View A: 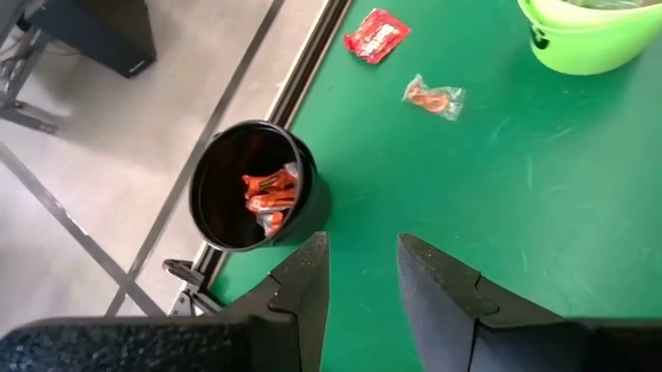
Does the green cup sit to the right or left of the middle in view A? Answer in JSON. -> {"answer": "right"}
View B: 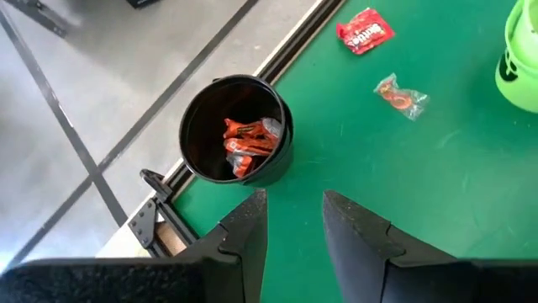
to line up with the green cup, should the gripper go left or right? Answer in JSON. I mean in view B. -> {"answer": "right"}
